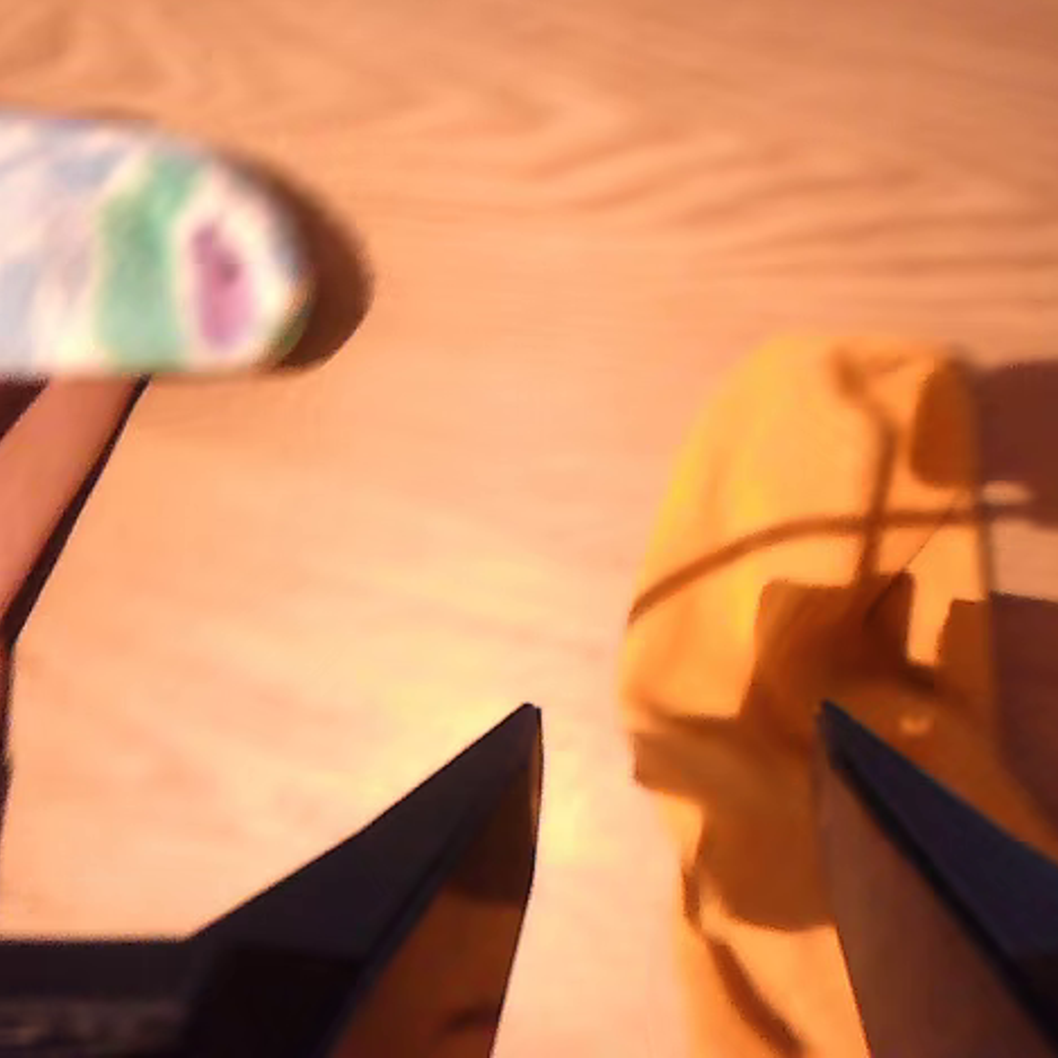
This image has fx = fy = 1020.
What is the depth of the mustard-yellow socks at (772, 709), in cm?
22.2
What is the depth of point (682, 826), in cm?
21.8
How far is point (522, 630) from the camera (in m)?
0.246
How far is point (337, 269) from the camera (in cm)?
26.3
